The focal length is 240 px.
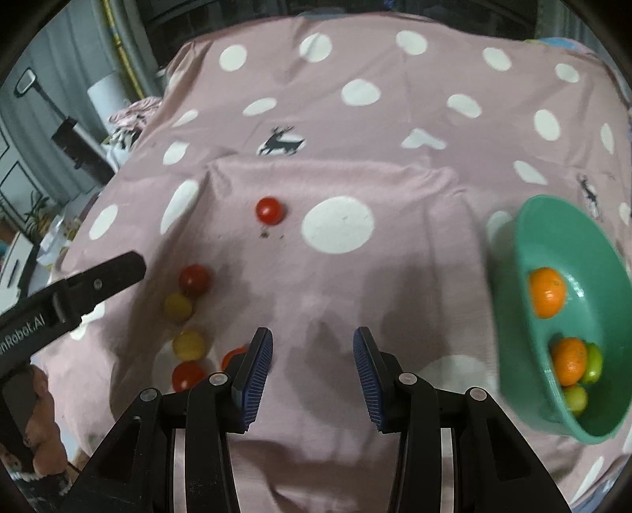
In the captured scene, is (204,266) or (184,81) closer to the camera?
(204,266)

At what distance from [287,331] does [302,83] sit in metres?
0.462

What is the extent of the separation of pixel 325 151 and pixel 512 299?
26.0cm

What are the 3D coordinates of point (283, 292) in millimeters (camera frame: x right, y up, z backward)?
(-25, -17, -193)

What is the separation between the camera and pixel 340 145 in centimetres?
28.5

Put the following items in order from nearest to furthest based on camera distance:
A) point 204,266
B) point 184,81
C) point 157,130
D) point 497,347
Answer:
1. point 497,347
2. point 204,266
3. point 184,81
4. point 157,130

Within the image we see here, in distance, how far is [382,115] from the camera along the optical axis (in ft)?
1.026

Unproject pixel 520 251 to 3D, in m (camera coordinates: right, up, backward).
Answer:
(0.116, 0.011, -0.101)

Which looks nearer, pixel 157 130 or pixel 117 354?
pixel 117 354

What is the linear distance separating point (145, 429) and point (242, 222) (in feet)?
0.703

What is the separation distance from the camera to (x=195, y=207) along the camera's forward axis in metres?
0.229

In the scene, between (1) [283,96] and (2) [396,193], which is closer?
(2) [396,193]

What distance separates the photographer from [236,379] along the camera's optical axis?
76mm

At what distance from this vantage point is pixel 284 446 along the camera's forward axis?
0.129 m

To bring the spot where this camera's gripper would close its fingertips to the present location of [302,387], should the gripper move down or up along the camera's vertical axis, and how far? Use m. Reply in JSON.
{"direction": "down", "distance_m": 0.043}

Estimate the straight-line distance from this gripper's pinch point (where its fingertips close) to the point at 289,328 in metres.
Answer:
0.051

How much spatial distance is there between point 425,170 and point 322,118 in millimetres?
210

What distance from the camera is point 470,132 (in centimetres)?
28.4

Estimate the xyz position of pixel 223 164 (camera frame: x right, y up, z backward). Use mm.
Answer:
(-104, 121, -243)

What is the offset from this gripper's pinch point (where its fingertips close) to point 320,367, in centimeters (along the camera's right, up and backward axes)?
(0.2, -3.0, -2.9)

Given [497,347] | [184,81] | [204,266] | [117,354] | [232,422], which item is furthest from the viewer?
[184,81]

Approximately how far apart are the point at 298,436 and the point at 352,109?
1.393 ft

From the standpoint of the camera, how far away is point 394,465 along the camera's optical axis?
0.113 m

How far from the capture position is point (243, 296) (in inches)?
7.64

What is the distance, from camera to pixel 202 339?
16.6 cm

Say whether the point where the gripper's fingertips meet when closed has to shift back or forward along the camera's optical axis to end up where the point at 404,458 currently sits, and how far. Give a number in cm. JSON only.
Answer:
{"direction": "back", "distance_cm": 8.4}

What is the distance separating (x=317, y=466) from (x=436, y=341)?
0.114 meters
